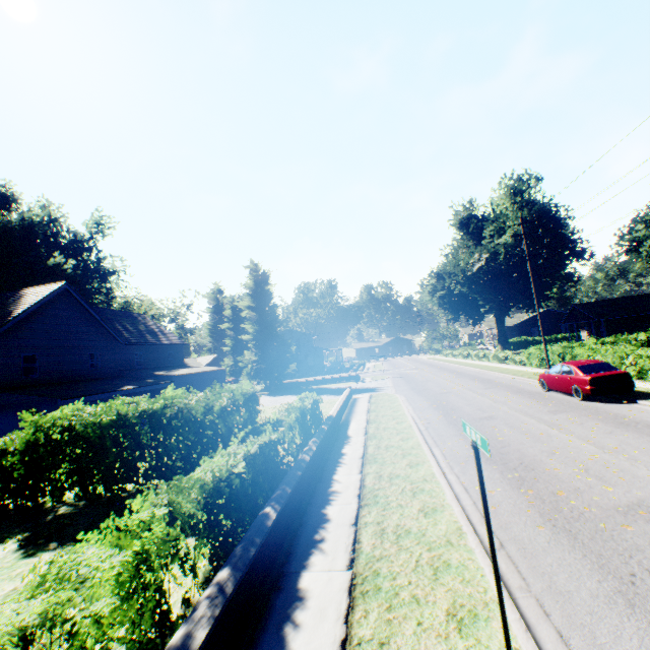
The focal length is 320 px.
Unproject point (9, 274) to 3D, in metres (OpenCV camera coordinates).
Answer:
(-32.69, -5.21, 33.69)

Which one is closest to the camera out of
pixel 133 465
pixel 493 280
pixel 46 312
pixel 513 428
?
pixel 133 465

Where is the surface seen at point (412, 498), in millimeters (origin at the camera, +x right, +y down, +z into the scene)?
(1964, 3871, 7266)

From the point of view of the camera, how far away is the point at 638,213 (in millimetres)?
45062

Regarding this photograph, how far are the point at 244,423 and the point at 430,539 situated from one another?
5.69m

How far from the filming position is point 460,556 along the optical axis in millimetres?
5137

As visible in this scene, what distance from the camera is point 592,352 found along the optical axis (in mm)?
20219

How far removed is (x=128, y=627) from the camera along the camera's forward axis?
10.9 feet

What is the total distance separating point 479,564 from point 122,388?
23772 mm

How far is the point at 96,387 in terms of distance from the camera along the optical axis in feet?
72.1

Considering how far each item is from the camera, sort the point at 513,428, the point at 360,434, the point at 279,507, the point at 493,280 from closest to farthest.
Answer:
the point at 279,507 < the point at 513,428 < the point at 360,434 < the point at 493,280

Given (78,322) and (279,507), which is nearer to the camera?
(279,507)

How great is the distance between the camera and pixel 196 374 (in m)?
31.4

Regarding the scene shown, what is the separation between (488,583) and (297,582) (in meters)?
2.77

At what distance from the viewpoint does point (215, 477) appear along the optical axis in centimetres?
536

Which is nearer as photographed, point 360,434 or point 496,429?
point 496,429

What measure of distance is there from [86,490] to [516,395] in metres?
19.2

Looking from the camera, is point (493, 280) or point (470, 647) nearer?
point (470, 647)

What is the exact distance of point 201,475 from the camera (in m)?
5.93

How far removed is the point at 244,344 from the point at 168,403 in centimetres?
4746

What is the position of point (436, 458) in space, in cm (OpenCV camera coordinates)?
(337, 405, 986)

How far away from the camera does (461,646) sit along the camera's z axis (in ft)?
11.9

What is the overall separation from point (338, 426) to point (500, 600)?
1212 cm
